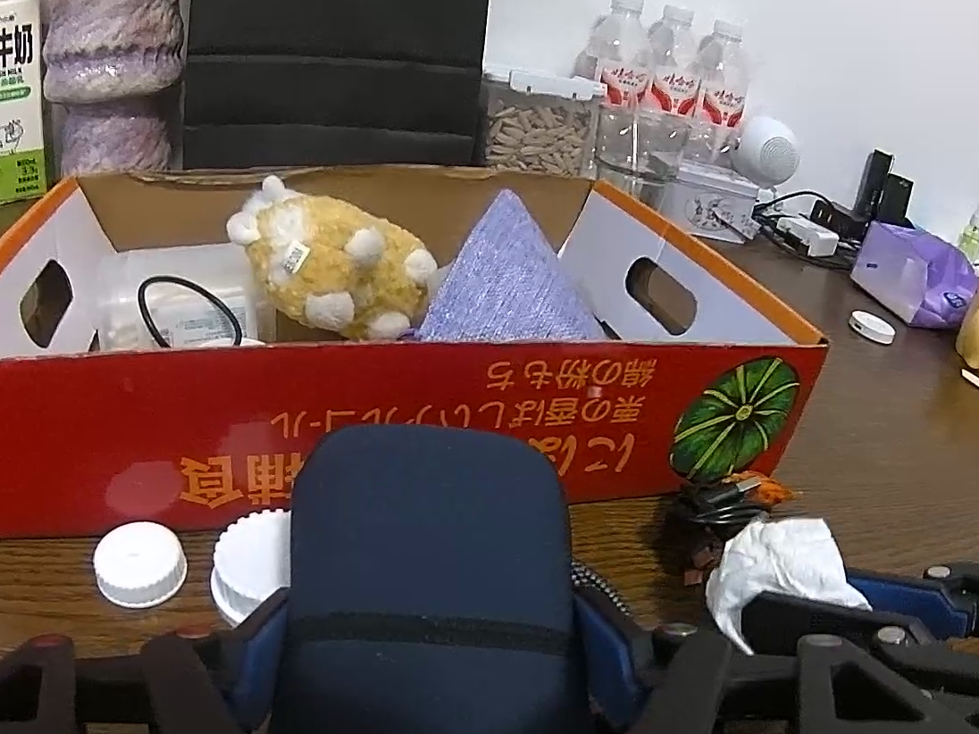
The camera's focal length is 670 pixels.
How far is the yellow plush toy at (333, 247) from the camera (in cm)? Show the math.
Actual size ~ 5.4 cm
Endpoints: (304, 322), (351, 204)
Size in the image = sqrt((351 - 304)**2 + (322 - 204)**2) = 127 px
Depth = focal length * actual size / size in the image = 670 * 5.4 / 127 = 28.5 cm
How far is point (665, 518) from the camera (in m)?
0.247
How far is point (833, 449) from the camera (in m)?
0.306
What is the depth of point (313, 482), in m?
0.158
